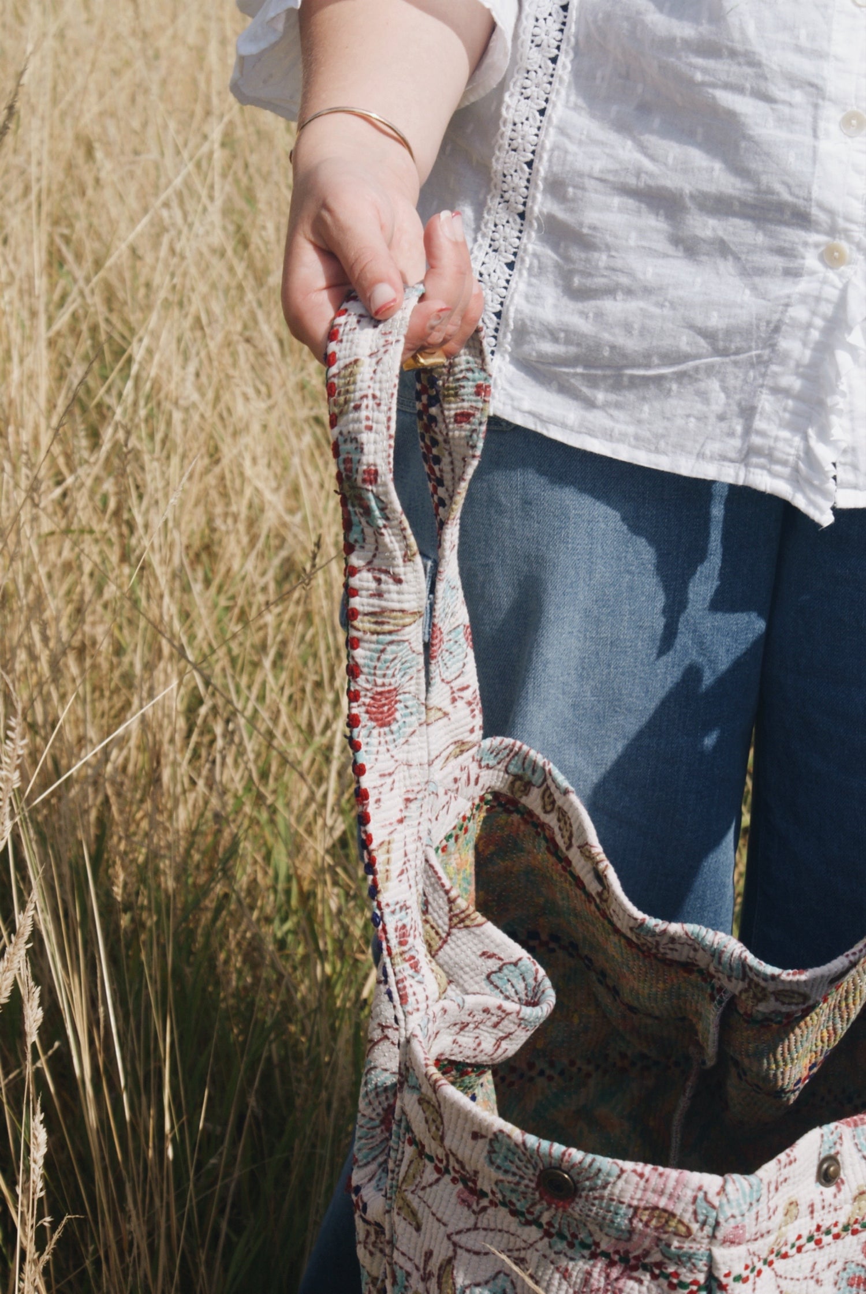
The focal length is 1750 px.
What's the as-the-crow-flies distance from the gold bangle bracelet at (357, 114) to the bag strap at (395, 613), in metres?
Straight line: 0.251 m.

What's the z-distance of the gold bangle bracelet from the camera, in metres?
It's roughly 0.878 m from the lens.

